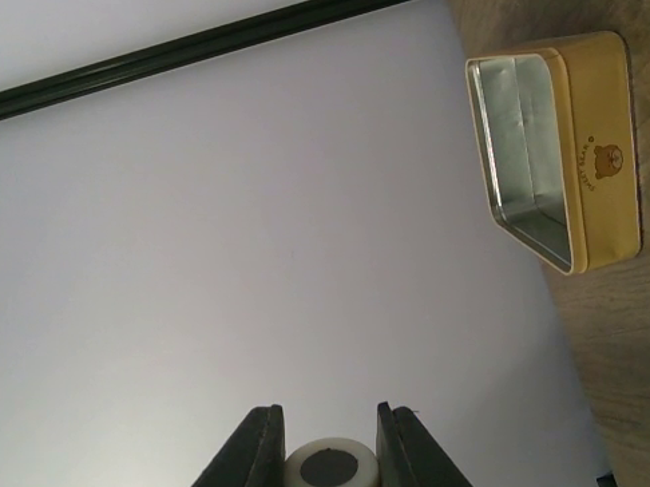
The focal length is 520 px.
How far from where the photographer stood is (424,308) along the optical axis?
0.704m

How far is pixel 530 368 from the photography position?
679 millimetres

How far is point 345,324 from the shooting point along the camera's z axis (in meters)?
0.709

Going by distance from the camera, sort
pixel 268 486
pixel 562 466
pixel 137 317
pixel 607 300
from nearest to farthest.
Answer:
1. pixel 268 486
2. pixel 607 300
3. pixel 562 466
4. pixel 137 317

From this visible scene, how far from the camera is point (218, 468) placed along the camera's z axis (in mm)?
69

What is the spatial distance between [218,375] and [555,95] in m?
0.540

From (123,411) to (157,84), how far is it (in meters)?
0.481

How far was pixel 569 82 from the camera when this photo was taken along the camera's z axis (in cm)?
37.1

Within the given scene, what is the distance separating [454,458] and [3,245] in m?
0.706

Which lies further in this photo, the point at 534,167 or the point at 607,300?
the point at 534,167

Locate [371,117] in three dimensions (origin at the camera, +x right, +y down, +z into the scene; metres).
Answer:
(0.067, -0.184, 0.762)

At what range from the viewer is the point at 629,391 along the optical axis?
503 millimetres

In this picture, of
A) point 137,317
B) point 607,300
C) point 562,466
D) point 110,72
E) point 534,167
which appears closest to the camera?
point 607,300

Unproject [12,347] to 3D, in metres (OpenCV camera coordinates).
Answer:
(-0.449, 0.149, 0.740)

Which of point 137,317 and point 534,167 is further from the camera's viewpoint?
point 137,317

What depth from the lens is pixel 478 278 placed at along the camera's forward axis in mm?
706

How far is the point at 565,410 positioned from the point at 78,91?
822 mm

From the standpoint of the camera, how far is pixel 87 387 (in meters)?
0.722

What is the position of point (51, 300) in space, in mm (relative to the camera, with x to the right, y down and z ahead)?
(-396, 82, 748)

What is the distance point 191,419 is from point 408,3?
2.238 ft

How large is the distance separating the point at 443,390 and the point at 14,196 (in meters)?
0.684

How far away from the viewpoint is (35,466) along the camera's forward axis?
0.708 metres

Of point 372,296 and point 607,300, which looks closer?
point 607,300
